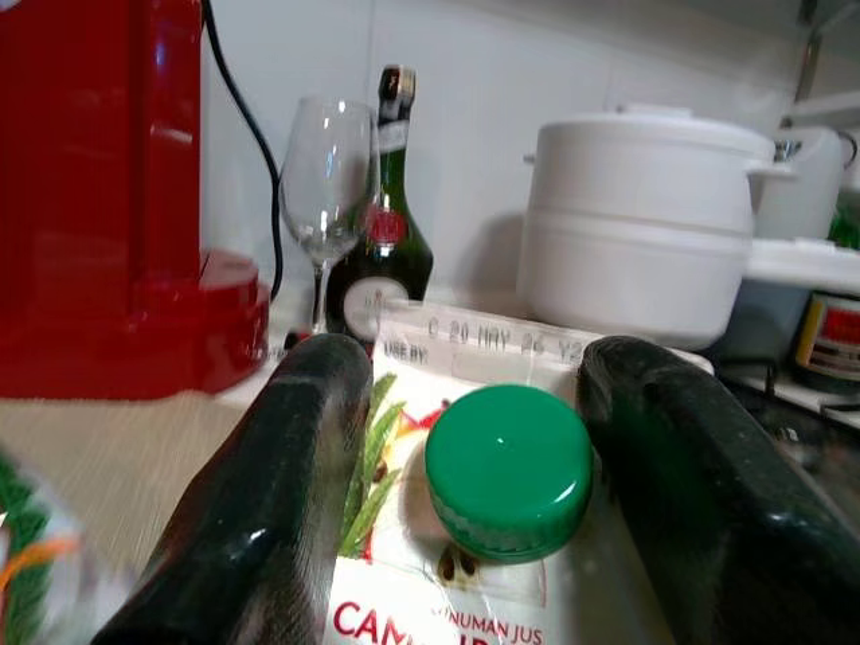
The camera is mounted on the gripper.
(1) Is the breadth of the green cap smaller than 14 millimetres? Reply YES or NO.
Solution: NO
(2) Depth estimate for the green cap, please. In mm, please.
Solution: 82 millimetres
